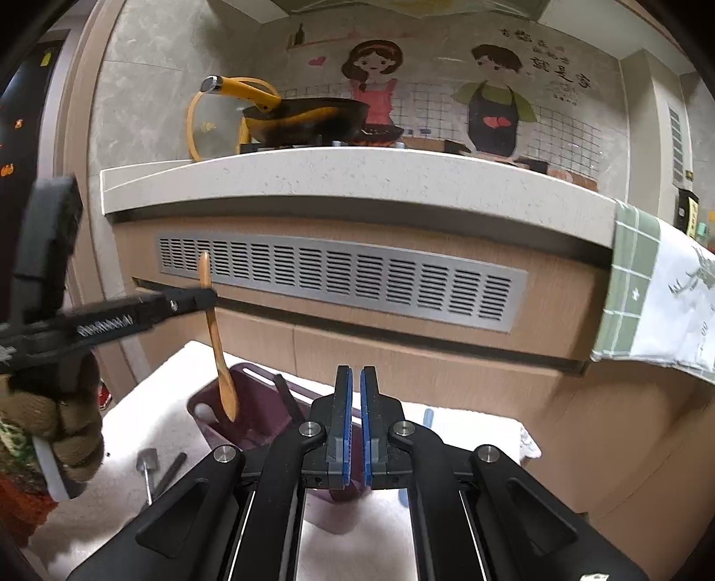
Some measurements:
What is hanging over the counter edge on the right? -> It is a green and white cloth with a checked border.
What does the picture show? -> A gripper's black jaws are in front of a dark purple bin of utensils in a kitchen, while another gripper at the left holds a wooden utensil.
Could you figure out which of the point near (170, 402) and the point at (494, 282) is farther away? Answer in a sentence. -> Out of the point near (170, 402) and the point at (494, 282), the one further from the camera is the point near (170, 402).
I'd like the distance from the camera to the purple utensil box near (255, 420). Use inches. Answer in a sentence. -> The camera is separated from the purple utensil box near (255, 420) by 11.6 inches.
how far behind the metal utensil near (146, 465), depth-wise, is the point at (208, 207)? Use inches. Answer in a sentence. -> How much farther the point at (208, 207) is than the metal utensil near (146, 465) from the camera: 4.7 inches.
